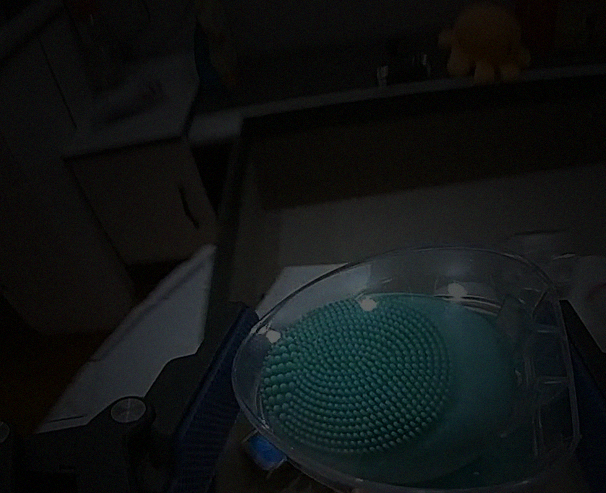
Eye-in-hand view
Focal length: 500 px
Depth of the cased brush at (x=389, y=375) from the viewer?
roughly 9.0 cm
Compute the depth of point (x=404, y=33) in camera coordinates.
roughly 115.4 cm
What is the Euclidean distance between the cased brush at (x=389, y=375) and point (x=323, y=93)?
roughly 97.1 cm
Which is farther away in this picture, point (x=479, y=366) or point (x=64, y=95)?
point (x=64, y=95)
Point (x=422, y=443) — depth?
roughly 8.3 cm
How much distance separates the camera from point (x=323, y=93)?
roughly 100.0 cm
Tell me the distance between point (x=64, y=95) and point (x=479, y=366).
roughly 113.7 cm
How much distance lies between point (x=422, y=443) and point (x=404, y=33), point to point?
roughly 123.3 cm
